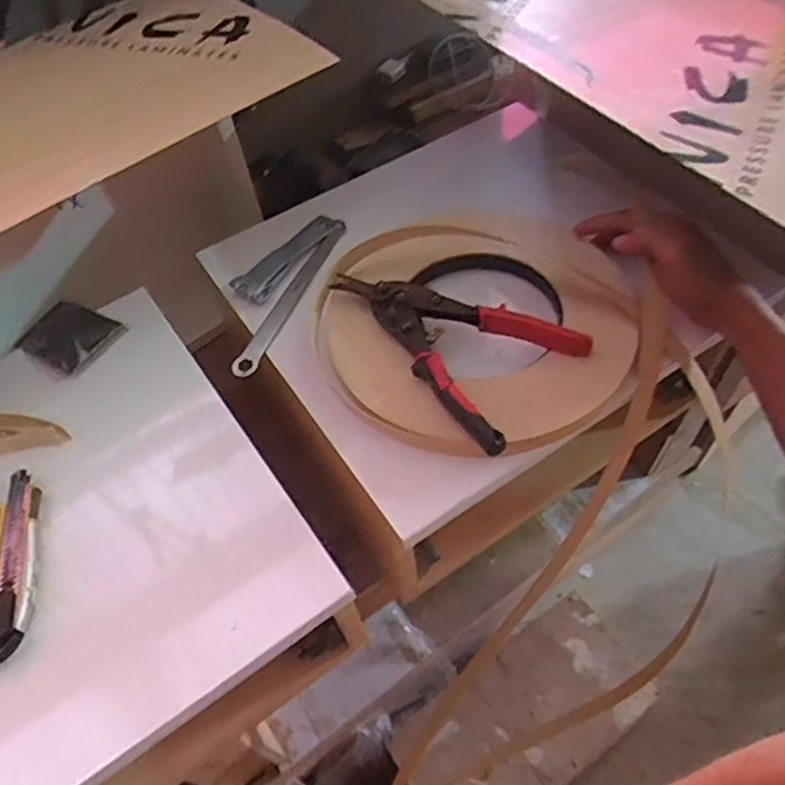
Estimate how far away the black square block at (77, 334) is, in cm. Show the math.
Opposite edges: (13, 348), (126, 329)
Physical size parallel to the image plane ≈ 11.4 cm
Size in the image = √((126 − 13)² + (348 − 329)²) = 115 px
Focal length ≈ 650 px
Depth = focal length × physical size ÷ size in the image = 650 × 11.4 ÷ 115 = 64.4 cm
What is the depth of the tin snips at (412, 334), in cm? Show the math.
Opposite edges: (337, 274), (503, 451)
Physical size parallel to the image plane ≈ 21.5 cm
Size in the image = √((503 − 337)² + (451 − 274)²) = 243 px
Depth = focal length × physical size ÷ size in the image = 650 × 21.5 ÷ 243 = 57.5 cm
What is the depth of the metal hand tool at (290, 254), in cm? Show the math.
Opposite edges: (237, 296), (337, 220)
Physical size parallel to the image plane ≈ 13.2 cm
Size in the image = √((337 − 237)² + (296 − 220)²) = 126 px
Depth = focal length × physical size ÷ size in the image = 650 × 13.2 ÷ 126 = 68.1 cm
